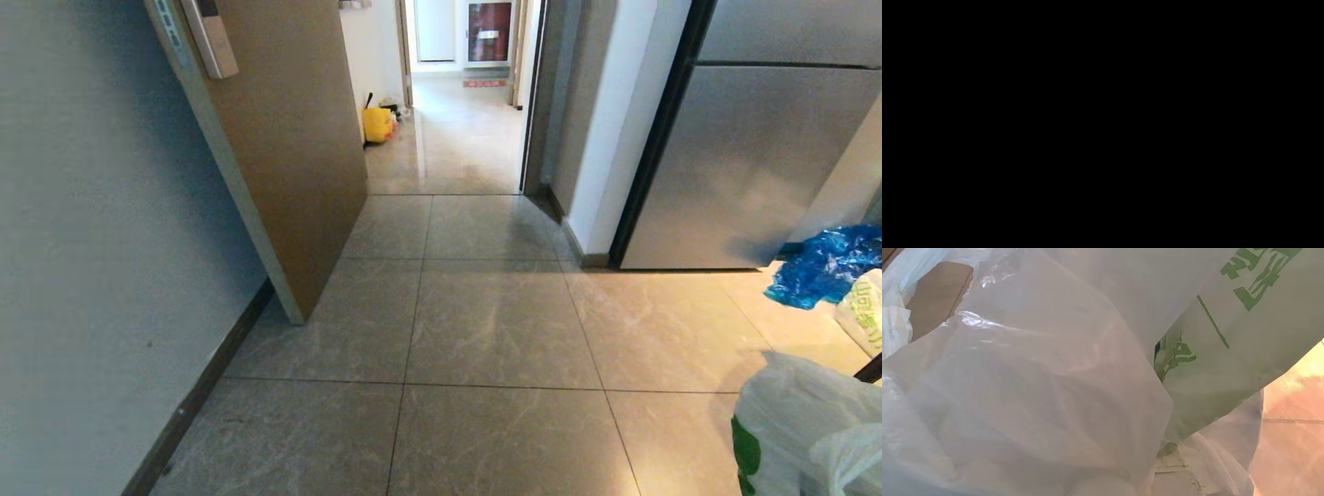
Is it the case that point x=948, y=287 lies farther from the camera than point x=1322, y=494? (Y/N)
Y
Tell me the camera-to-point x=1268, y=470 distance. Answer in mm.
821
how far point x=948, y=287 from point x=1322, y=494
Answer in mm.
1339
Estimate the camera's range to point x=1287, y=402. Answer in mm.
969
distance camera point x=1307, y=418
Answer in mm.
933
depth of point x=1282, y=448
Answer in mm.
864
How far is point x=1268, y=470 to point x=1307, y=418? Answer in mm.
209
